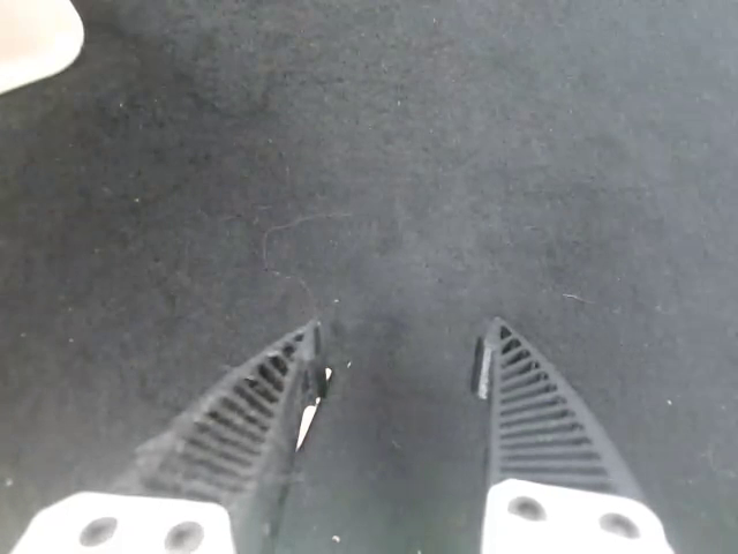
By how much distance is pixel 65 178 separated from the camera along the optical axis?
0.164 m

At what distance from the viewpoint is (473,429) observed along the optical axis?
0.158 metres

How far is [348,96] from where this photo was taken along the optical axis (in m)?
0.184

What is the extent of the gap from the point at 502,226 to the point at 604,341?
0.050 m

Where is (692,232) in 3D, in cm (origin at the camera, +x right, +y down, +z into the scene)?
(11.7, -1.3, 18.7)

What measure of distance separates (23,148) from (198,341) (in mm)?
83

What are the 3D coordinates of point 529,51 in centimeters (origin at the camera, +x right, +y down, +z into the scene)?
(6.4, -8.3, 20.0)

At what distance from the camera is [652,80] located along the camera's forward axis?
8.01 inches

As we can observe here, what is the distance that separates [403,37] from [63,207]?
5.11 inches

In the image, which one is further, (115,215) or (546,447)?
(115,215)

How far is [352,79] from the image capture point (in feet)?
0.612

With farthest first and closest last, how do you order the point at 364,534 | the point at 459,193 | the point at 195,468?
the point at 459,193
the point at 364,534
the point at 195,468

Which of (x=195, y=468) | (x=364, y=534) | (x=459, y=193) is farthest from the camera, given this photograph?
(x=459, y=193)

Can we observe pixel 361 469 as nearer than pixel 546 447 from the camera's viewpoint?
No

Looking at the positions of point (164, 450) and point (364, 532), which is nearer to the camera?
point (164, 450)

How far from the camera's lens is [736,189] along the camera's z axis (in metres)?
0.194

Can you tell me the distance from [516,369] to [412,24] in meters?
0.140

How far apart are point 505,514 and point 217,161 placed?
136 mm

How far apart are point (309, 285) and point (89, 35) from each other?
115 millimetres

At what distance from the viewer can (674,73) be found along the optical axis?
0.206 metres

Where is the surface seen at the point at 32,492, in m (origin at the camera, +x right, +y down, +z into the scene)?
(-0.088, 0.059, 0.139)

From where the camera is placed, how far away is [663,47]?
0.209m

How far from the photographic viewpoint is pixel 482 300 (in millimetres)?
170
